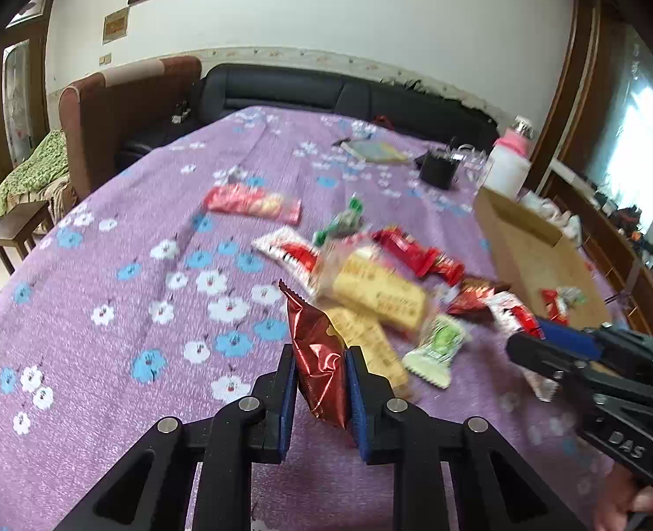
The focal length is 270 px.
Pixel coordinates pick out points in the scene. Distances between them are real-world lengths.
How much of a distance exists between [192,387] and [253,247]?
4.97 inches

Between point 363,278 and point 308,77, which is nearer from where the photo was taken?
point 363,278

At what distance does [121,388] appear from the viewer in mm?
111

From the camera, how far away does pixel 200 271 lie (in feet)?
0.62

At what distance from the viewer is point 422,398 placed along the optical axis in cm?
14.8

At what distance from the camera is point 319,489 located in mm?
100

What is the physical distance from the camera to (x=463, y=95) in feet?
4.22

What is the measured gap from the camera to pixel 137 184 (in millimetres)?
255

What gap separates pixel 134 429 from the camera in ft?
0.32

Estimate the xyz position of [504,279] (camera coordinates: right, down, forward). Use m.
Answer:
(0.192, 0.012, 0.245)

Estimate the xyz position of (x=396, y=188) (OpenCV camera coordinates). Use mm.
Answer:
(99, -110, 363)

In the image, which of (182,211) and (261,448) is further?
(182,211)

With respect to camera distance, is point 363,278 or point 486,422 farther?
point 363,278

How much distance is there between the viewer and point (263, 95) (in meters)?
1.25

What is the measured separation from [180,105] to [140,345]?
159.3 cm

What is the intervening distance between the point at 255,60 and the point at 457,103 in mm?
1257

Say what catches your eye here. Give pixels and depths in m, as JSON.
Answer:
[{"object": "shiny red packet", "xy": [317, 352], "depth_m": 0.104}, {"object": "purple flowered tablecloth", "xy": [117, 295], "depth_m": 0.154}]

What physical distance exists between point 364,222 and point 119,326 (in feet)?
0.79
